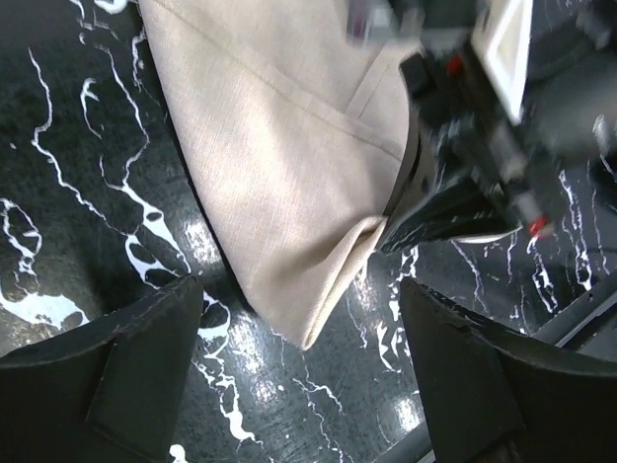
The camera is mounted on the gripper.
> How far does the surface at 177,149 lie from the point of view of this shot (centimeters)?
20.2 centimeters.
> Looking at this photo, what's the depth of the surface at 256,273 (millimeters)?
209 millimeters.
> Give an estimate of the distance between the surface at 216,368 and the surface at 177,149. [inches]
4.7 inches.
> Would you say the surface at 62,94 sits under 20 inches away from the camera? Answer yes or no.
Yes.
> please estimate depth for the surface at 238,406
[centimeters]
21.3 centimeters.
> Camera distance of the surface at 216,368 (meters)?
0.208 meters.
